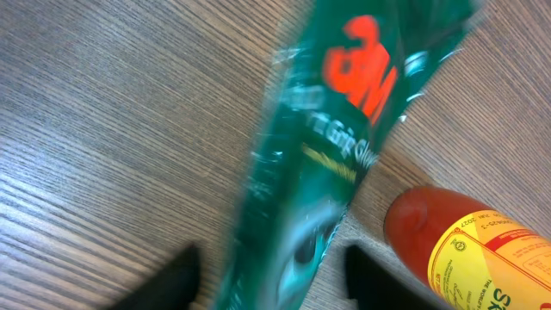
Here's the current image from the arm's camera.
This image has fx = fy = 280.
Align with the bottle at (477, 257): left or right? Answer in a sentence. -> Relative to my fingers, the bottle at (477, 257) is on my right.
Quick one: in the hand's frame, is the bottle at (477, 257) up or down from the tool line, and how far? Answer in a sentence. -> For the arm to point straight at the bottle at (477, 257), its up/down shift in gripper coordinates is 3.2 centimetres down.
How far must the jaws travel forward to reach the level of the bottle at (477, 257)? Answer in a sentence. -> Moving straight along its axis, the tool tip reaches the level of the bottle at (477, 257) after 3.0 centimetres.
